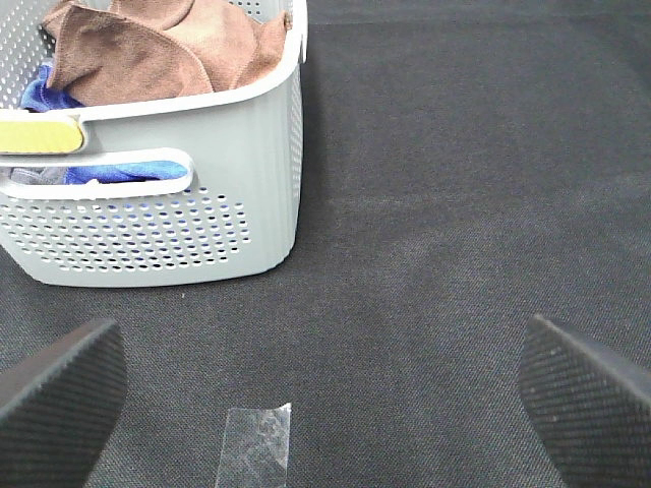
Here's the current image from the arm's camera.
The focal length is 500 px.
From where this photo was taken, how far away is point (553,60)? A rough figure will do.
=> 62 cm
Which is closer: point (641,55), point (551,204)?
=> Point (551,204)
Which is at a greater distance from the camera, point (571,340) or point (585,262)?
=> Point (585,262)
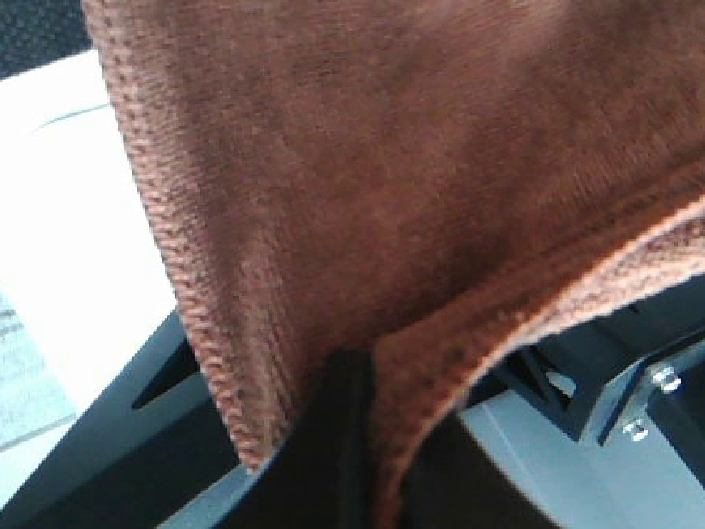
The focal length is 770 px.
From where this photo was taken, how far away is point (33,266)? A rough figure will do.
=> 43 cm
Which is closer: point (2,263), point (84,101)?
=> Point (84,101)
Which is at a greater distance from the camera, point (479,462) or point (696,344)?
=> Point (696,344)
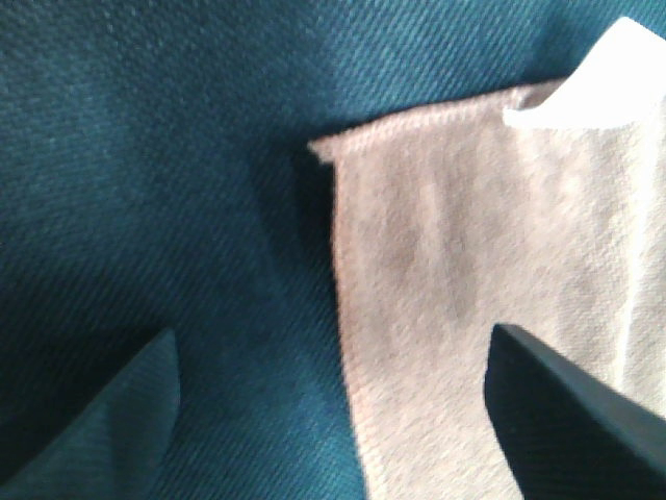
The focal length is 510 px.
From where this photo was taken, how far away is point (211,275)? A rough figure will do.
=> 11 cm
Which is at a greater distance from the camera, point (613,95) or point (47,208)?
=> Point (613,95)
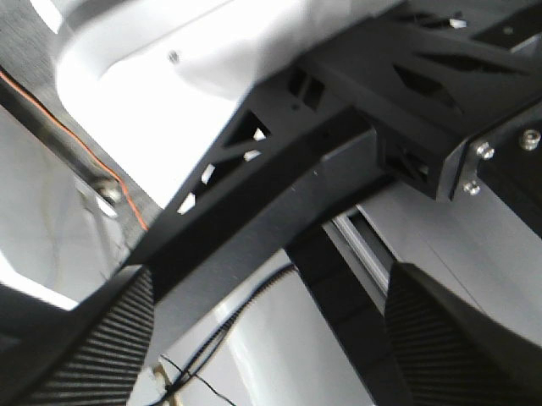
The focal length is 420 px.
From where this photo was taken, how far away is point (155,349)? A rough figure will do.
=> 25 cm
Which is at a greater distance from the camera, point (400,107) or point (448,35)?
=> Point (448,35)
